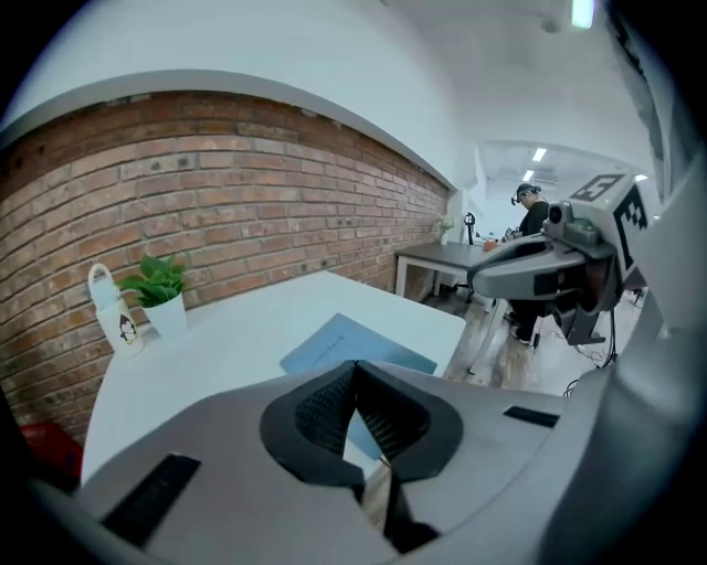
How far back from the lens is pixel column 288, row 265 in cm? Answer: ~65.4 cm
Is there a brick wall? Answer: Yes, there is
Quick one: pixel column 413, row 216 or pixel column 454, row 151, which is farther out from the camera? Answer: pixel column 454, row 151
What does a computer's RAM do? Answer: It temporarily holds the data and programs that the computer is using.
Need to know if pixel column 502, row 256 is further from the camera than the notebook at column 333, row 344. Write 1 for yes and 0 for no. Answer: 0
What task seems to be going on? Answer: Picking up a blue notebook
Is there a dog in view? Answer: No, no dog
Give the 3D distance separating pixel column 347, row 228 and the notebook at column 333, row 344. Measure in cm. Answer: ~68.4 cm
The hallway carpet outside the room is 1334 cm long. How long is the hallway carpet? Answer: 1334 cm
